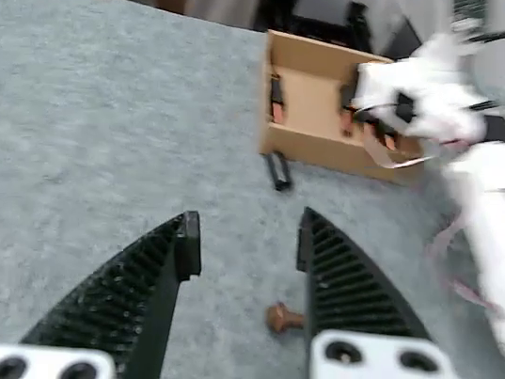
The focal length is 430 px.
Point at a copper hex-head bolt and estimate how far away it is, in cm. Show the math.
Position in the image: (281, 320)
Opposite edges: (284, 306), (284, 329)
Span in the image = 329 - 306 = 23 px
True span ≈ 1.5 cm
Distance = focal length × true span / span in the image = 430 × 1.5 / 23 = 28.0 cm
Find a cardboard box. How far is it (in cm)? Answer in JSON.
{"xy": [313, 68], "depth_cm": 49.0}
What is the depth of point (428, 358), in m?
0.072
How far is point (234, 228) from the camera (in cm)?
35.0
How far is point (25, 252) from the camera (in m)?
0.315
